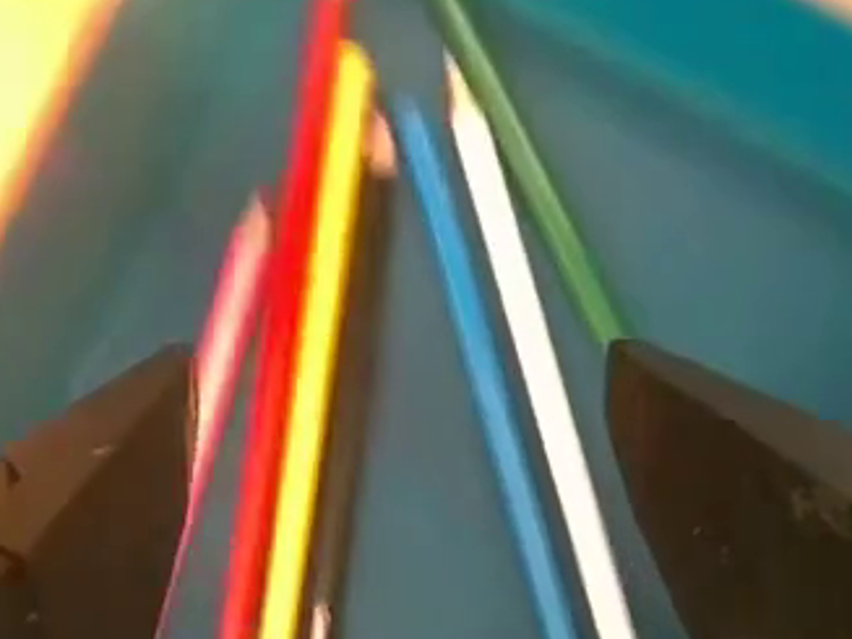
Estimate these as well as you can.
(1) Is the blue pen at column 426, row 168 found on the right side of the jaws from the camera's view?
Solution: Yes.
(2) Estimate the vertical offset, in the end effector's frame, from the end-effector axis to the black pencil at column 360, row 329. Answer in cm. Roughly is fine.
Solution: down by 4
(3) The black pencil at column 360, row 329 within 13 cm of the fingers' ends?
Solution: Yes.
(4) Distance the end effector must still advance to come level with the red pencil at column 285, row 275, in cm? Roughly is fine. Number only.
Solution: 8
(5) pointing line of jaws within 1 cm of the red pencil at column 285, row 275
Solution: No.
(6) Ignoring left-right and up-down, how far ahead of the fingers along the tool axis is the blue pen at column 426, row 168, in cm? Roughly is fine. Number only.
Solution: 9
